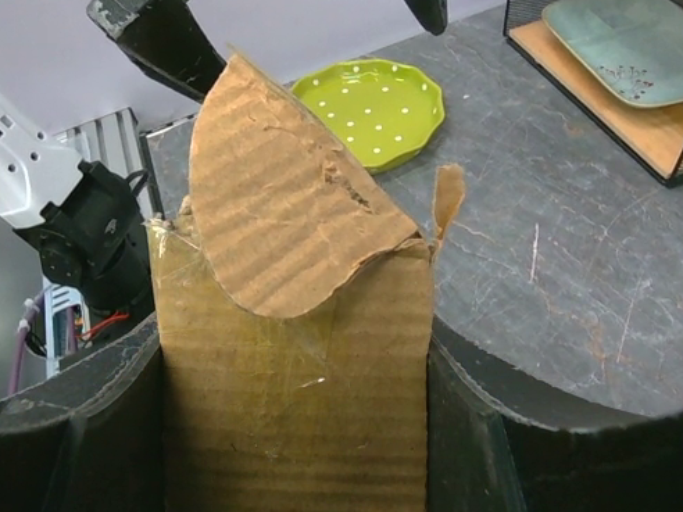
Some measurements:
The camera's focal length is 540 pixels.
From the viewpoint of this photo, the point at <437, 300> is 48.1cm away.
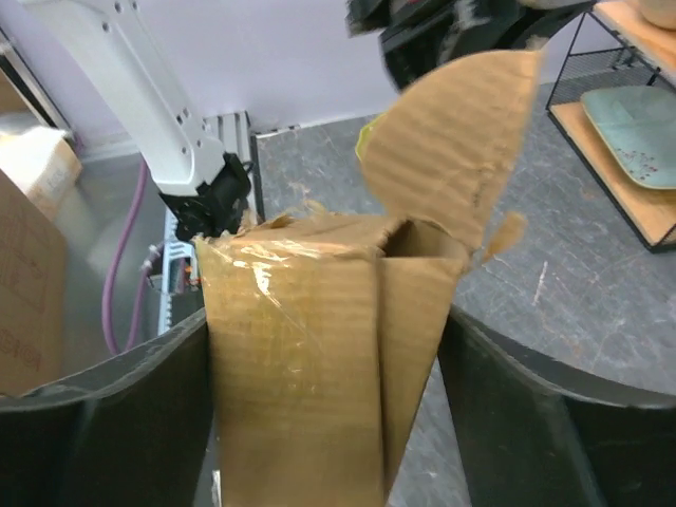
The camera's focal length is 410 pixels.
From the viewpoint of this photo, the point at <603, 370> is 41.6cm away.
